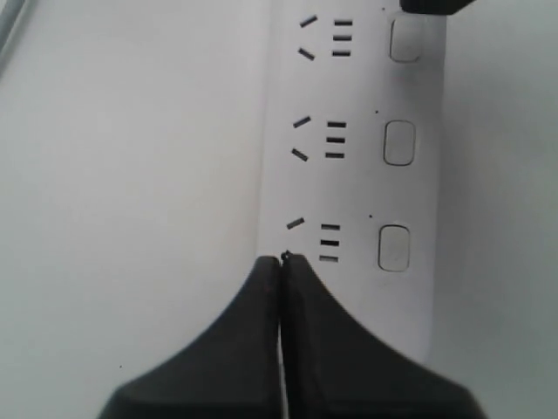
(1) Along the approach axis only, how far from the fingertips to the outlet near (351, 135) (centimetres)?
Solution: 7.4 centimetres ahead.
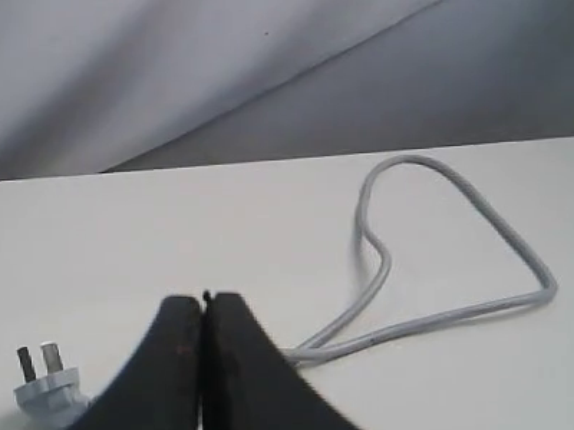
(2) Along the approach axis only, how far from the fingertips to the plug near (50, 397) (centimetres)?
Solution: 21.9 centimetres ahead.
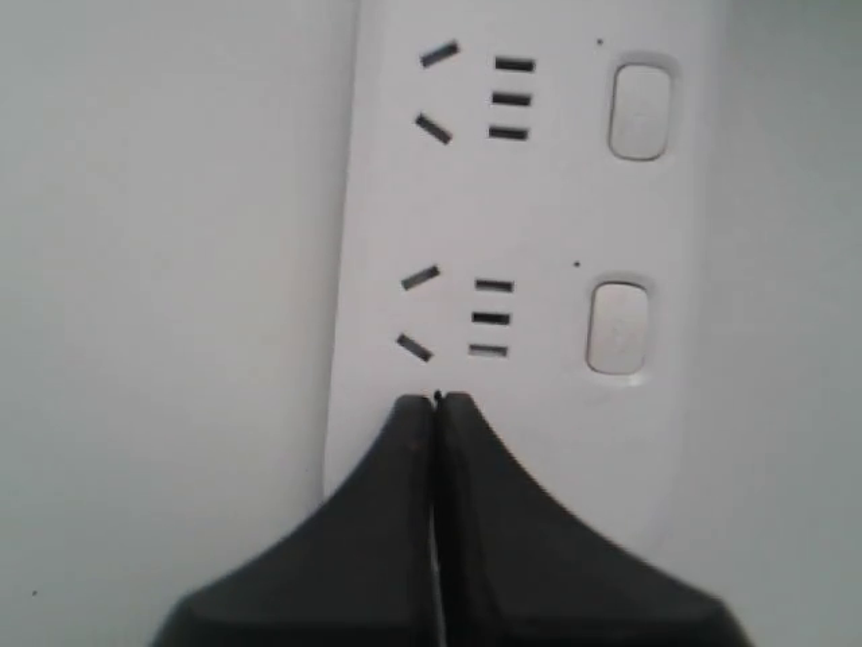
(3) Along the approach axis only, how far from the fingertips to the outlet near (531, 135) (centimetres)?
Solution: 3.3 centimetres ahead.
